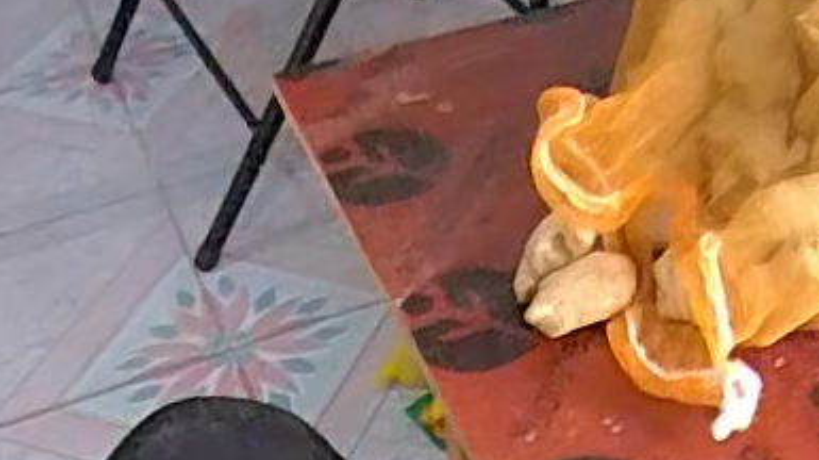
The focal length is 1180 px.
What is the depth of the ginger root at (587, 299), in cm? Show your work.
Opposite edges: (526, 323), (635, 266)
Physical span: about 5.9 cm
Span in the image = sqrt((635 - 526)^2 + (323 - 266)^2) = 123 px
Distance = focal length * physical span / span in the image = 1180 * 5.9 / 123 = 56.6 cm
